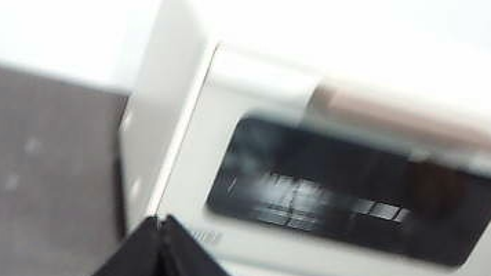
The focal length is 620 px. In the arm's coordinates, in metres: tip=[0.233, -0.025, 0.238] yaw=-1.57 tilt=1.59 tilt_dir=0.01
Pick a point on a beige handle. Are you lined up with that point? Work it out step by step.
Beige handle: at (406, 116)
Going straight down, the gripper lands: below the picture
Offset right in the picture ~ 0.178 m
Offset up in the picture ~ 0.287 m
Picture right, in the arm's axes = (cos(yaw), sin(yaw)) = (cos(-1.57), sin(-1.57)) = (0.001, -1.000)
Picture up, in the arm's axes = (-sin(yaw), cos(yaw)) = (1.000, 0.001)
Move = offset right * picture right + offset up * picture up = 0.178 * (0.001, -1.000) + 0.287 * (1.000, 0.001) = (0.287, -0.178) m
New position = tip + move = (0.233, -0.025) + (0.287, -0.178) = (0.520, -0.203) m
Length of the move = sqrt(0.287**2 + (-0.178)**2) = 0.338 m
Lined up (within 0.02 m)? 0.338 >= 0.02, so no
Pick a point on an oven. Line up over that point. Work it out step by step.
Oven: at (357, 178)
Going straight down, the gripper lands: below the picture
Offset right in the picture ~ 0.177 m
Offset up in the picture ~ 0.309 m
Picture right, in the arm's axes = (cos(yaw), sin(yaw)) = (cos(-1.57), sin(-1.57)) = (0.001, -1.000)
Picture up, in the arm's axes = (-sin(yaw), cos(yaw)) = (1.000, 0.001)
Move = offset right * picture right + offset up * picture up = 0.177 * (0.001, -1.000) + 0.309 * (1.000, 0.001) = (0.309, -0.177) m
New position = tip + move = (0.233, -0.025) + (0.309, -0.177) = (0.542, -0.202) m
Length of the move = sqrt(0.309**2 + (-0.177)**2) = 0.356 m
Lined up before the move (within 0.02 m)? 0.356 >= 0.02, so no
